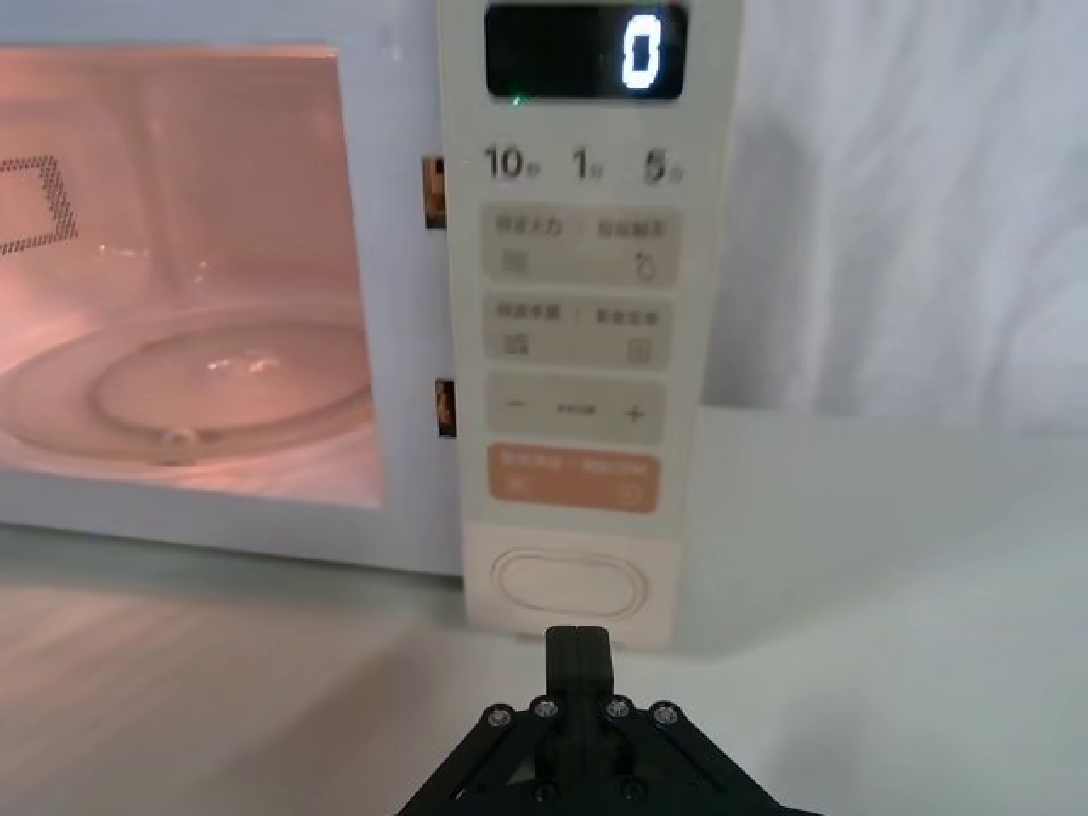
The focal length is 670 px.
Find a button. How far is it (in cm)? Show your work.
Location: (621, 412)
Opposite edges: (487, 401), (663, 415)
Span in pixels = sqrt((663 - 487)^2 + (415 - 401)^2) = 177 px
True span ≈ 5.7 cm
Distance = focal length * true span / span in pixels = 670 * 5.7 / 177 = 21.6 cm
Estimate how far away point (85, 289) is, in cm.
46.7
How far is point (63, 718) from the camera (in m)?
0.241
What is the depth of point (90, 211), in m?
0.466
